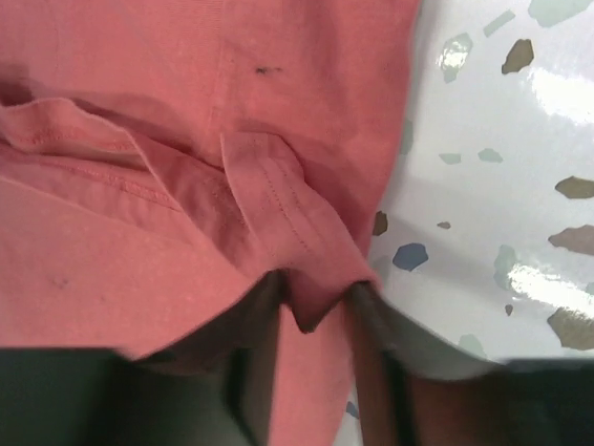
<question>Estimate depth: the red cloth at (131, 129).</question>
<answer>about 19.5 cm</answer>
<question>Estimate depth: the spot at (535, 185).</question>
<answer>about 15.1 cm</answer>
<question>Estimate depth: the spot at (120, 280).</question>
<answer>about 21.9 cm</answer>
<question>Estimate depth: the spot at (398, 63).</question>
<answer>about 14.8 cm</answer>
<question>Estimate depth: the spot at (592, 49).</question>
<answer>about 13.3 cm</answer>
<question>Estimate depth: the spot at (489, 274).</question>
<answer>about 16.7 cm</answer>
